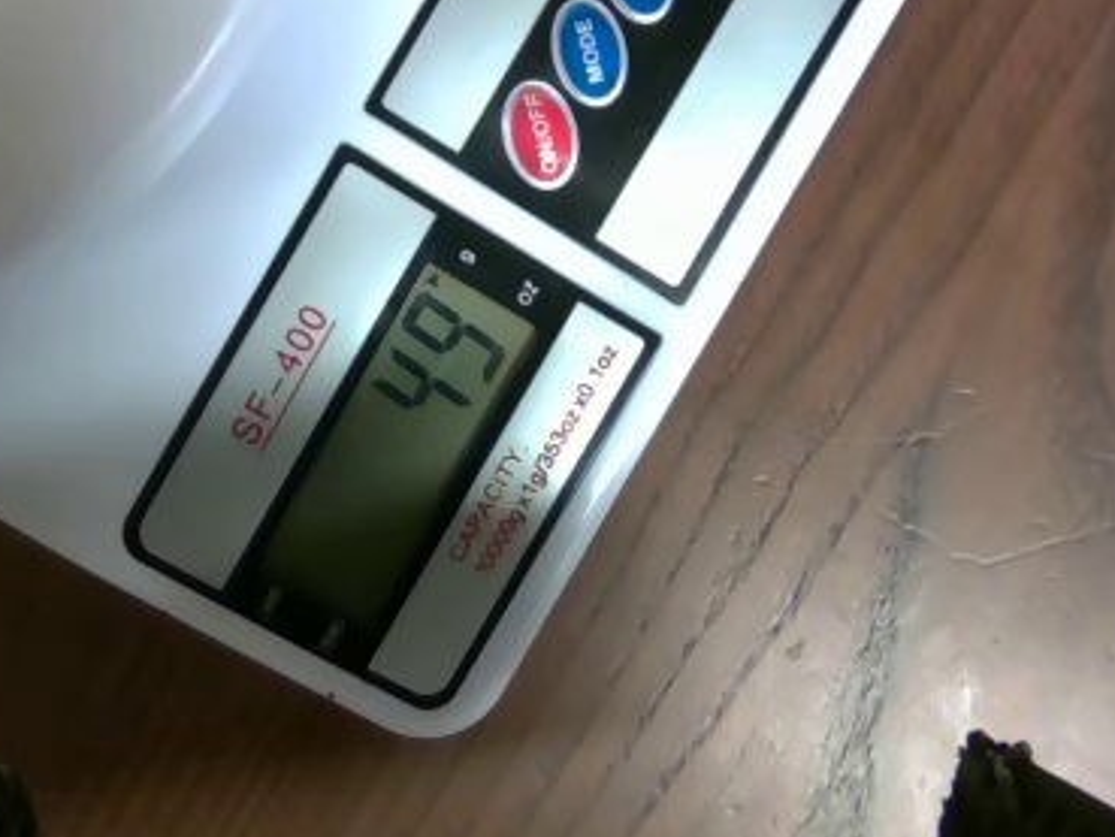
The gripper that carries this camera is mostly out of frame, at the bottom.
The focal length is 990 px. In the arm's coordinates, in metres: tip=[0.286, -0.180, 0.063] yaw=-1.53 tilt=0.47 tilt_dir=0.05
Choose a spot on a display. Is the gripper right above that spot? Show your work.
Display: pixel (370, 509)
Spot straight below the gripper: (488, 686)
Gap right in the image ≈ -0.018 m
Gap up in the image ≈ 0.028 m
Image right, in the arm's axes = (cos(yaw), sin(yaw)) = (cos(-1.53), sin(-1.53)) = (0.041, -0.999)
Image up, in the arm's axes = (-sin(yaw), cos(yaw)) = (0.999, 0.041)
Move = gap right × image right + gap up × image up = -0.018 × (0.041, -0.999) + 0.028 × (0.999, 0.041) = (0.027, 0.019) m
Goal = tip + move = (0.286, -0.180) + (0.027, 0.019) = (0.313, -0.161) m
Distance to move = √(0.027² + 0.019²) = 0.033 m
Lined up (within 0.02 m)? 0.033 ≥ 0.02, so no
